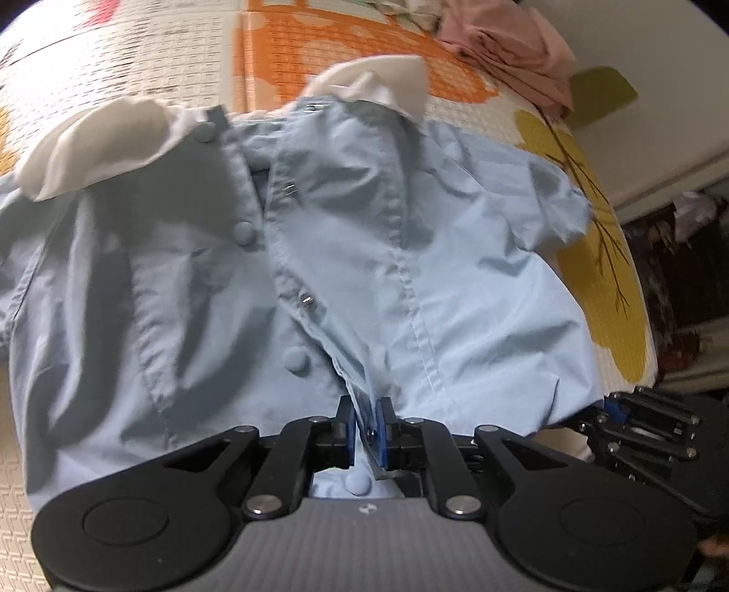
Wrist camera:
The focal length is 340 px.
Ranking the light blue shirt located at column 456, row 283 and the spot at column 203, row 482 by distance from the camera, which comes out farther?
The light blue shirt located at column 456, row 283
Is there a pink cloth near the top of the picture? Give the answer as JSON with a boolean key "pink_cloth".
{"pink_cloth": true}
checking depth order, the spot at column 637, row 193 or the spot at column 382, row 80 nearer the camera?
The spot at column 382, row 80
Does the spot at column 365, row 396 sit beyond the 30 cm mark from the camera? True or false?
False
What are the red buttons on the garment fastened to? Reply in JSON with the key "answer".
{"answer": "The buttons aren't red; they are light blue, close to the colour of the garment, and the garment is lying unfastened."}
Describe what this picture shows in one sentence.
A black robotic gripper is holding the edge of a light blue button-up garment with a white collar, which lies open on a patterned table covering.
